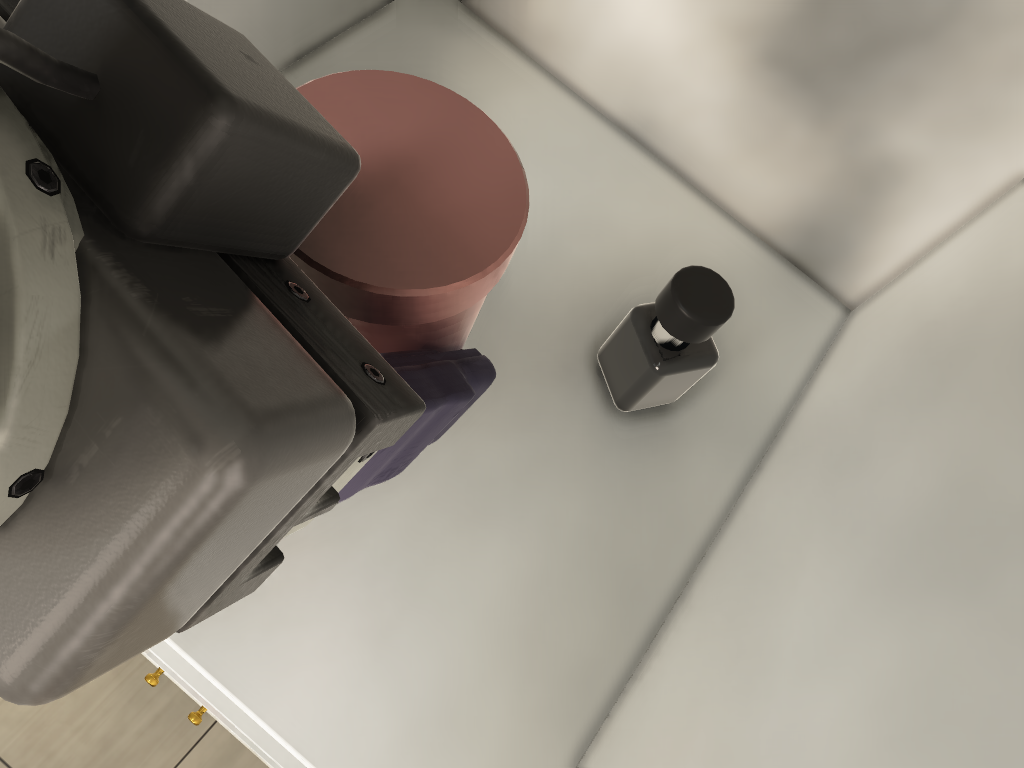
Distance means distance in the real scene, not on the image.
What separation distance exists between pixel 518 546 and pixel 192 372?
0.21 metres

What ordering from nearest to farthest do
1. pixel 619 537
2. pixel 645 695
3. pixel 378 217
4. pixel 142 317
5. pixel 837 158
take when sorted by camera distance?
pixel 142 317 < pixel 378 217 < pixel 645 695 < pixel 619 537 < pixel 837 158

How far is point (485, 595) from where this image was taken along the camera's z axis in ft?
0.90

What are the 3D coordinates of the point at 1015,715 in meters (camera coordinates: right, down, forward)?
(0.073, 0.048, 0.114)

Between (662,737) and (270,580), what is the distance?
13.0cm

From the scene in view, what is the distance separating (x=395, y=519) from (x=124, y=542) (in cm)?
19.3

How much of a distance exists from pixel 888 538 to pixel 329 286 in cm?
14.0

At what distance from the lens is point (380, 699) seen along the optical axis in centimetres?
25.0

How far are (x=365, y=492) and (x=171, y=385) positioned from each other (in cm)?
19.9

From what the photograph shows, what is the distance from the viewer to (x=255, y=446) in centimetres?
8.4

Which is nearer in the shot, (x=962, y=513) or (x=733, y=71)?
(x=962, y=513)

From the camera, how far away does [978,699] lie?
0.403 ft

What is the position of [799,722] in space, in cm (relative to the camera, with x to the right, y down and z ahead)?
(5.9, 7.0, 16.2)

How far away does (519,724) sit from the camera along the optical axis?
258mm

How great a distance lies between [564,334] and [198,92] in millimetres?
248

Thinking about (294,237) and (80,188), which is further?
(294,237)

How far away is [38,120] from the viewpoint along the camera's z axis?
0.09 metres

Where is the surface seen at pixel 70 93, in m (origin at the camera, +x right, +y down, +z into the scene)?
(-0.050, -0.033, 0.090)

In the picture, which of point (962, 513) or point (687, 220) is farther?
point (687, 220)

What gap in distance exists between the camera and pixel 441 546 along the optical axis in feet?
0.91

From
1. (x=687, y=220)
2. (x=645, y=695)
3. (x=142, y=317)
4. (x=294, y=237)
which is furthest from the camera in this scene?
(x=687, y=220)

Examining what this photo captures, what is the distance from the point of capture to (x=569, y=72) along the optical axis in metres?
0.39

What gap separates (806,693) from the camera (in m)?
0.17
